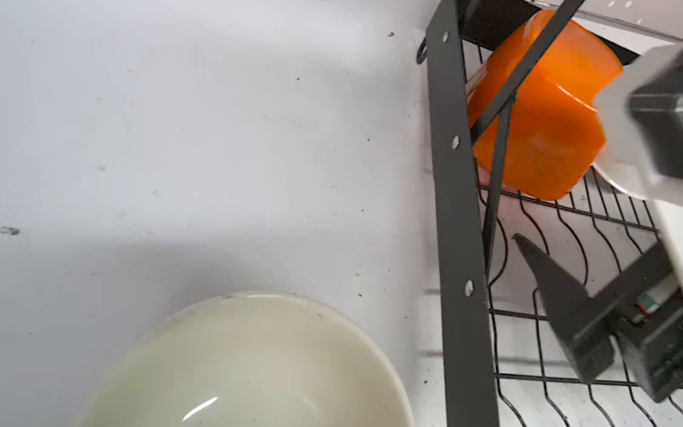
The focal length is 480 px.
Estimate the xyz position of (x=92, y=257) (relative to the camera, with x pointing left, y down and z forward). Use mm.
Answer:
(118, 21, 266)

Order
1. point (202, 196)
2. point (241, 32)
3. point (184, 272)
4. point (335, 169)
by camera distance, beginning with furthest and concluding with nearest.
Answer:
point (241, 32)
point (335, 169)
point (202, 196)
point (184, 272)

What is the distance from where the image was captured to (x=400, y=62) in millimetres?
407

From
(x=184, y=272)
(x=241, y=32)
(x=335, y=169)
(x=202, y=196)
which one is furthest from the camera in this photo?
(x=241, y=32)

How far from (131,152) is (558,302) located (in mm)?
243

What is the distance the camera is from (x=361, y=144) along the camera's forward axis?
0.351 meters

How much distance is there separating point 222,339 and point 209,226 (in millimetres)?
102

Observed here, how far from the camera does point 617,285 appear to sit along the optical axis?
17.8 cm

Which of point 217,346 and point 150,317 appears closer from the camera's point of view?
point 217,346

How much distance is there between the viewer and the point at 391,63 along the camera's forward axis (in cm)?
40.3

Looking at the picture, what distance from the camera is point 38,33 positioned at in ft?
1.060

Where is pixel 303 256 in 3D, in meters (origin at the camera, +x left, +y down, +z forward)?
(0.020, 0.024, 0.296)

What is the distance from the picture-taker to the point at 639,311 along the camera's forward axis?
0.548 feet

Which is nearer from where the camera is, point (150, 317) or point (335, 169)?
point (150, 317)

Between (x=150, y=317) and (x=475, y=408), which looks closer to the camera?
(x=475, y=408)

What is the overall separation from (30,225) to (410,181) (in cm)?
21.5

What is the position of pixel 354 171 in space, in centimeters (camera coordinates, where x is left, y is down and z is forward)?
(-1.1, -2.6, 33.8)

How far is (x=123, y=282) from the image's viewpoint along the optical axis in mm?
264

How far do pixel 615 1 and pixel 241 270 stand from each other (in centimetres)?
59.6

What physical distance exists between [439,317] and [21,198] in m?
0.227

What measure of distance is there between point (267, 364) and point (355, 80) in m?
0.230

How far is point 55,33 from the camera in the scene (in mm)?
328

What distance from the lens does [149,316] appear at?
0.259 meters
